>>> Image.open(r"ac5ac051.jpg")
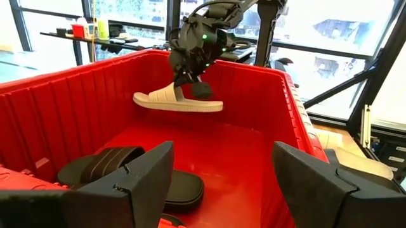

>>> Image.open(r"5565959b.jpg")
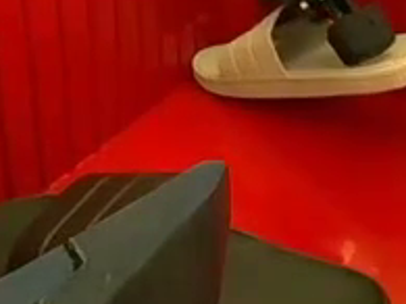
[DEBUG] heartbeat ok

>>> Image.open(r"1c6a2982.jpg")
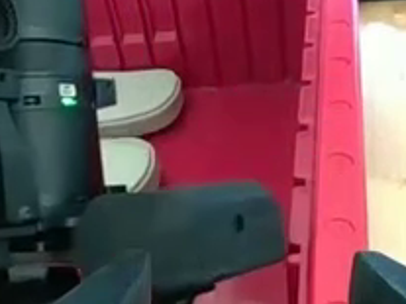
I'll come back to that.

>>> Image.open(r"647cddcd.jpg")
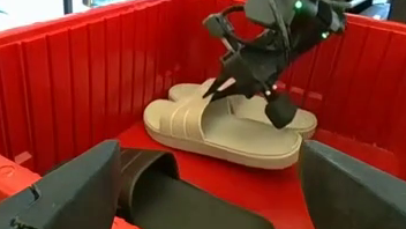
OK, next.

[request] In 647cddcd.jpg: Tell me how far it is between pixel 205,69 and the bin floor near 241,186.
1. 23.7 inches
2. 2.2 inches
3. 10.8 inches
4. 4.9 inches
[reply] 3. 10.8 inches
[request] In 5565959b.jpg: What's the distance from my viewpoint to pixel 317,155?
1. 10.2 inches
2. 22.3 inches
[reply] 2. 22.3 inches
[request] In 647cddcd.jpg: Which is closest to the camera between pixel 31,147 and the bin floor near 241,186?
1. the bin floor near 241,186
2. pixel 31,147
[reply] 2. pixel 31,147
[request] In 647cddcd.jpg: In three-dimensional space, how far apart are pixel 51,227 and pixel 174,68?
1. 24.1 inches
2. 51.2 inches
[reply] 1. 24.1 inches
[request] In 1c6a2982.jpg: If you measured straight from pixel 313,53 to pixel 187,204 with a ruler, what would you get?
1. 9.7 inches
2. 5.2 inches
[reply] 2. 5.2 inches
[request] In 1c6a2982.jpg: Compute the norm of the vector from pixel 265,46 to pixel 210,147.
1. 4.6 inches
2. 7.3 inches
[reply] 1. 4.6 inches
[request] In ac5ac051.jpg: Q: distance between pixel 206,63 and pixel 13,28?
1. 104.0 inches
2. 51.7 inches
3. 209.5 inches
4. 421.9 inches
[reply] 3. 209.5 inches
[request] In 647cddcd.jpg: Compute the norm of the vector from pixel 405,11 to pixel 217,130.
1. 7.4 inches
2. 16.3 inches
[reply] 2. 16.3 inches
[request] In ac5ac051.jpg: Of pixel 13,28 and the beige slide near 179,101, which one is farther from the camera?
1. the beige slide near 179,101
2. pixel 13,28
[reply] 2. pixel 13,28
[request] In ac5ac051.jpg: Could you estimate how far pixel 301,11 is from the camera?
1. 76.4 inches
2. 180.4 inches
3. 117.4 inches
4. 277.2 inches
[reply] 3. 117.4 inches
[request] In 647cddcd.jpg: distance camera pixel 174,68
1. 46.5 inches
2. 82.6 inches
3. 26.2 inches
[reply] 3. 26.2 inches
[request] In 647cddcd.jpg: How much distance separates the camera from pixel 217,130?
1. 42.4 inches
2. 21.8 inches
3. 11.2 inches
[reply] 2. 21.8 inches
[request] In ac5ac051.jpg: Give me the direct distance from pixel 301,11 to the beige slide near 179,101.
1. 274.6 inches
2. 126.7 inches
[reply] 2. 126.7 inches
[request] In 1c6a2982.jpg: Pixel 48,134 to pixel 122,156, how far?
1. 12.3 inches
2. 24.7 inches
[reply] 1. 12.3 inches
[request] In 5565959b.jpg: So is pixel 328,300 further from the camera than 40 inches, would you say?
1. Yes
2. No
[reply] 2. No
